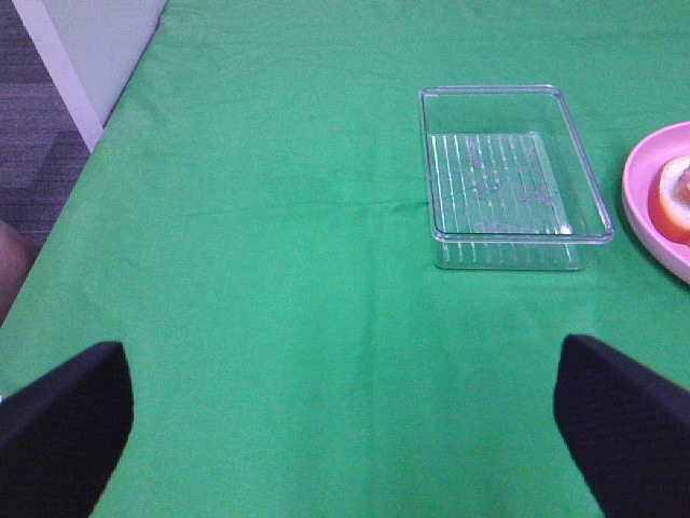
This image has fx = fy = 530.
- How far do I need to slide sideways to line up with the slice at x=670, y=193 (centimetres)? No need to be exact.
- right 28 centimetres
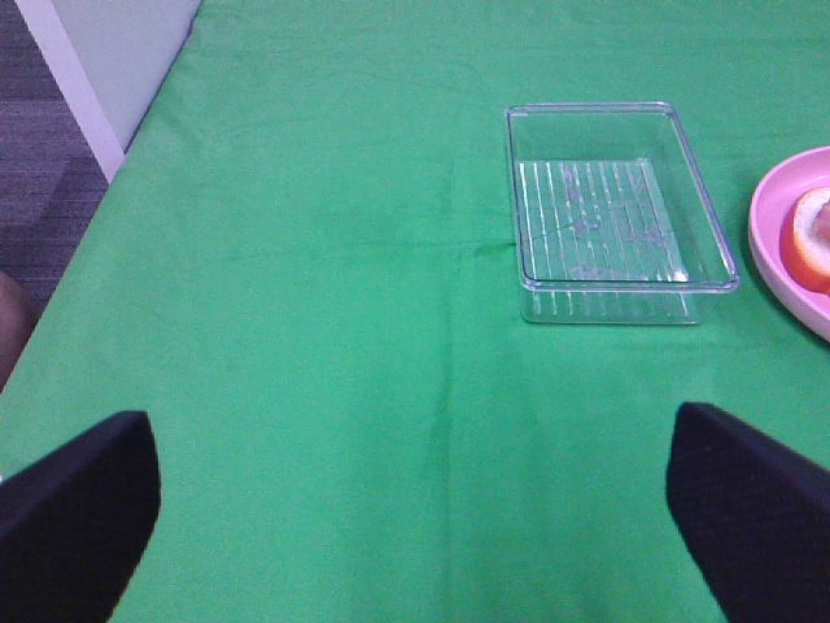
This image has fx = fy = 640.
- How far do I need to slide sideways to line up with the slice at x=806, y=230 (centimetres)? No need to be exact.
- right 28 centimetres
